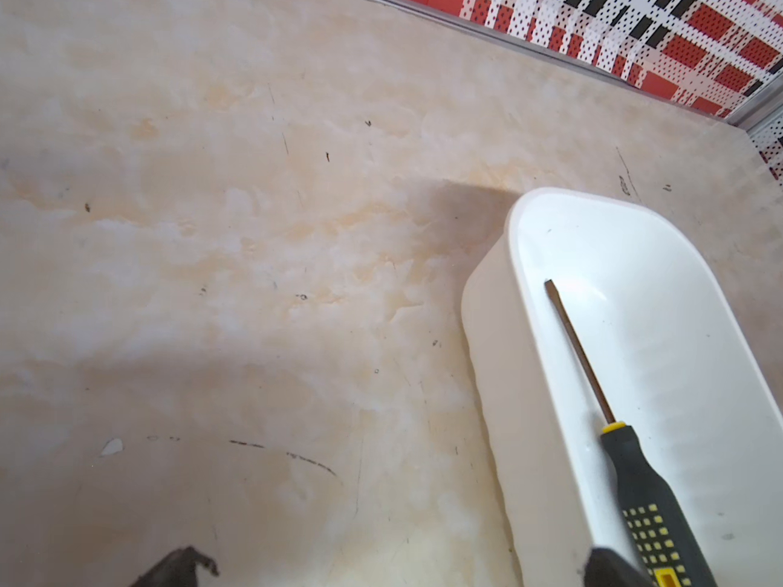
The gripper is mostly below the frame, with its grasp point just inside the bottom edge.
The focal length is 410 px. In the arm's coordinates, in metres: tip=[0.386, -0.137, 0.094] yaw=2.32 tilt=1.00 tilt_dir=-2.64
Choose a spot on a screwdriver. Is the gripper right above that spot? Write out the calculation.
Screwdriver: pixel (650, 509)
Going straight down, the gripper lands at: (308, 575)
Offset right in the picture ≈ 0.179 m
Offset up in the picture ≈ 0.028 m
Picture right, in the arm's axes = (cos(yaw), sin(yaw)) = (cos(2.32), sin(2.32)) = (-0.681, 0.732)
Picture up, in the arm's axes = (-sin(yaw), cos(yaw)) = (-0.732, -0.681)
Move = offset right · picture right + offset up · picture up = 0.179 · (-0.681, 0.732) + 0.028 · (-0.732, -0.681) = (-0.142, 0.112) m
Target = tip + move = (0.386, -0.137) + (-0.142, 0.112) = (0.244, -0.025) m
Distance to move = √((-0.142)² + 0.112²) = 0.181 m
Lined up (within 0.02 m)? 0.181 ≥ 0.02, so no
